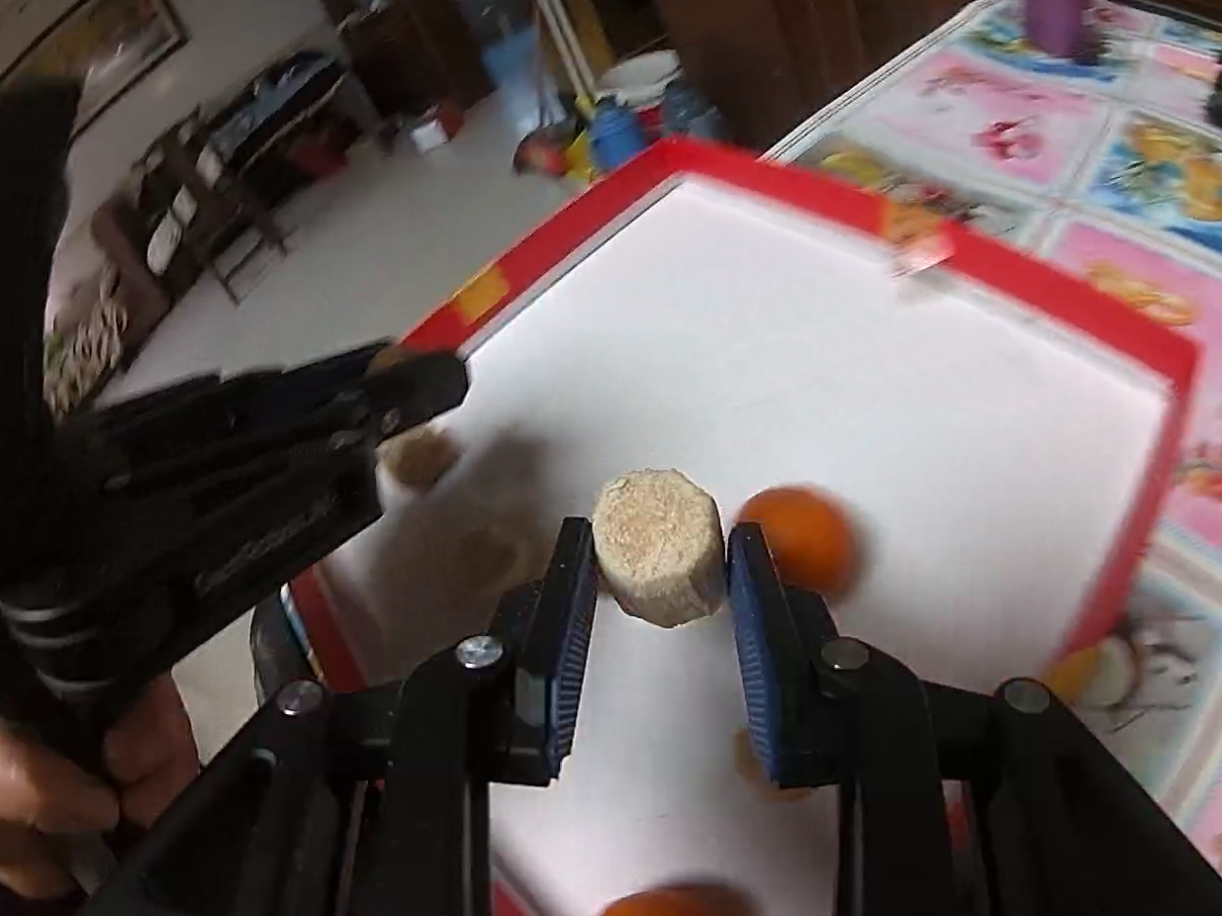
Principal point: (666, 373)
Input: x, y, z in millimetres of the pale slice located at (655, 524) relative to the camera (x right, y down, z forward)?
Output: (-1, 26, 107)
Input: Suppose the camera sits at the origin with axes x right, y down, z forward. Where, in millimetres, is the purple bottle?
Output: (279, -251, 310)
